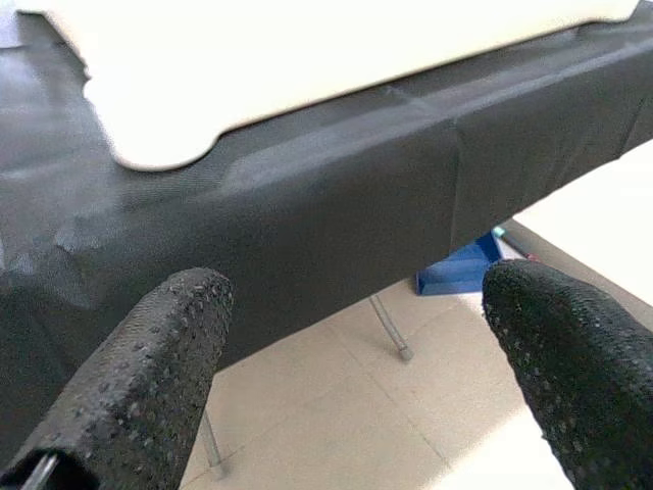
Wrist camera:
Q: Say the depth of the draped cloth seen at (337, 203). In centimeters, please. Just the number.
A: 24.0
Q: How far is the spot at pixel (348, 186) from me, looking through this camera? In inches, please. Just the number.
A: 9.4
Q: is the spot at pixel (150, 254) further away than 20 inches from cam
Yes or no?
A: no
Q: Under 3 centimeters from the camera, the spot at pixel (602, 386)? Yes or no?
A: no
